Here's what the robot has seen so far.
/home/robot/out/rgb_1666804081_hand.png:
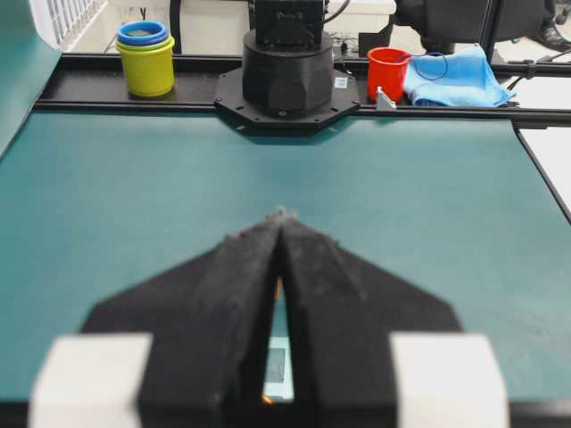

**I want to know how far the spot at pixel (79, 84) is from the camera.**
roughly 88.8 cm

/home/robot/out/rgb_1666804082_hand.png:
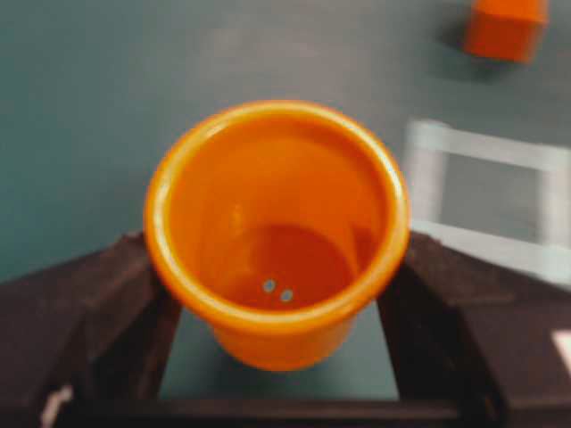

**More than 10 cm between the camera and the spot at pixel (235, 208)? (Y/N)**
Y

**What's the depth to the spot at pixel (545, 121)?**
roughly 21.3 cm

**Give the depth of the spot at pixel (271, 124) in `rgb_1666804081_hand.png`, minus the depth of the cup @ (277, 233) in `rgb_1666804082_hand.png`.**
57.7 cm

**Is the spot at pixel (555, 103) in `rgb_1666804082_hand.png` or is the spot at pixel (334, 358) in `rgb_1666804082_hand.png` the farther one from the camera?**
the spot at pixel (555, 103) in `rgb_1666804082_hand.png`

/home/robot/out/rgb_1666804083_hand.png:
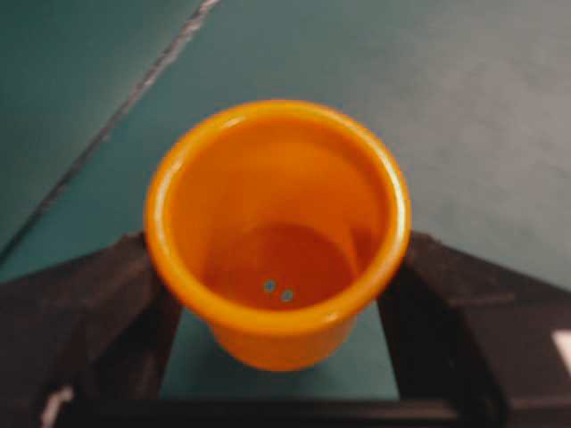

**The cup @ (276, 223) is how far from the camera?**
roughly 15.7 cm

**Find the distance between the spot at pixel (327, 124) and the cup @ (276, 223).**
roughly 4.1 cm

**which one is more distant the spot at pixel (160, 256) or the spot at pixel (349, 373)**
the spot at pixel (349, 373)

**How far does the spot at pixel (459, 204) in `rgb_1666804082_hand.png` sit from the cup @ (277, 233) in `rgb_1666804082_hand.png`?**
roughly 7.2 cm

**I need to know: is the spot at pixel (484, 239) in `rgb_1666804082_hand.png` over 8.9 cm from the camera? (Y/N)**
Y

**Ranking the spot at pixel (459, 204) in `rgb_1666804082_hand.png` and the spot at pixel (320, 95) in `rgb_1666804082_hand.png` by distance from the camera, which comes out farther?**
the spot at pixel (320, 95) in `rgb_1666804082_hand.png`

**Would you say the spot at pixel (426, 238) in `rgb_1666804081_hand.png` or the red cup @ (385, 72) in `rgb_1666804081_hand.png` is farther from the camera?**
the red cup @ (385, 72) in `rgb_1666804081_hand.png`

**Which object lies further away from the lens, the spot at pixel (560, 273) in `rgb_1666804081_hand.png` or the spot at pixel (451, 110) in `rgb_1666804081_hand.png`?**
the spot at pixel (451, 110) in `rgb_1666804081_hand.png`

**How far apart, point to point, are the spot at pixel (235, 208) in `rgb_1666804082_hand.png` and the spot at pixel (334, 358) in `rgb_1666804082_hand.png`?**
roughly 5.4 cm

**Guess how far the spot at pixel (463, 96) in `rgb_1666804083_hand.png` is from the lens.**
roughly 21.5 cm

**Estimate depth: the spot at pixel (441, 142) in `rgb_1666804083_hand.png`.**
roughly 20.4 cm

